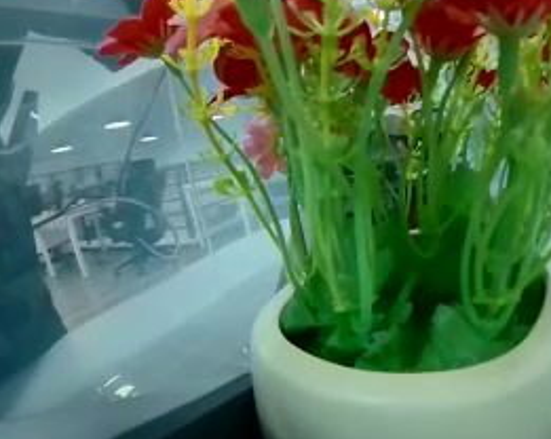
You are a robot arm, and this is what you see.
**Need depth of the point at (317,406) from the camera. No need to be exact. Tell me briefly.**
I'd say 6 centimetres.

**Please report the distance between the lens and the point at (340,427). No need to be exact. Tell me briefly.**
About 6 centimetres from the camera.

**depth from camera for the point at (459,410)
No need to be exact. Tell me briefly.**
5 centimetres.

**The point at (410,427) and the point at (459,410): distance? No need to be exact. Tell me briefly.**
Estimated: 1 centimetre.

